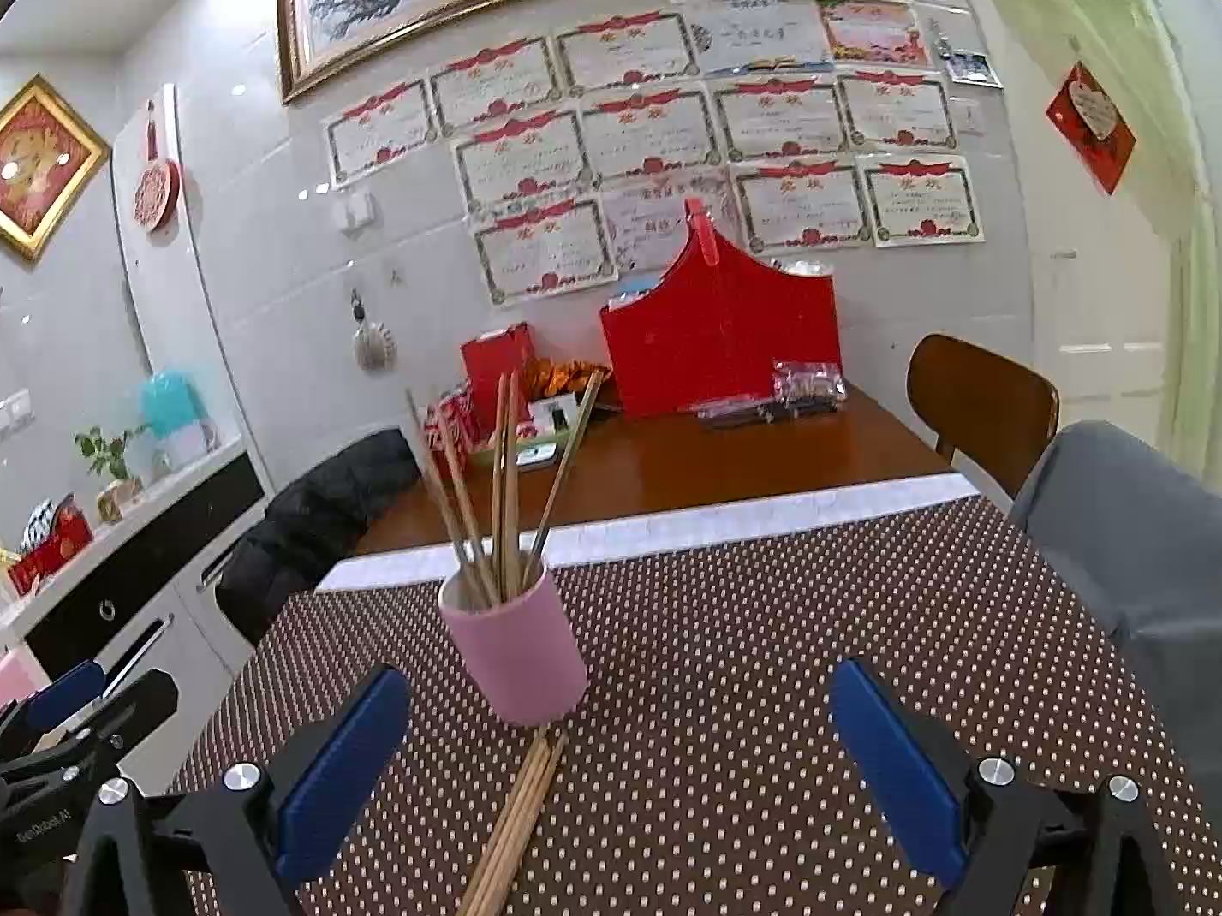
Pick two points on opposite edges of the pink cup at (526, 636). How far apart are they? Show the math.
Physical size ≈ 7.9 cm
Edge pixels: (463, 661), (569, 621)
Apparent size = sqrt((569 - 463)^2 + (661 - 621)^2) = 113 px
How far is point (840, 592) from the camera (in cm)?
41.5
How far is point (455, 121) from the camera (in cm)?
84.9
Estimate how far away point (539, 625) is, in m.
0.339
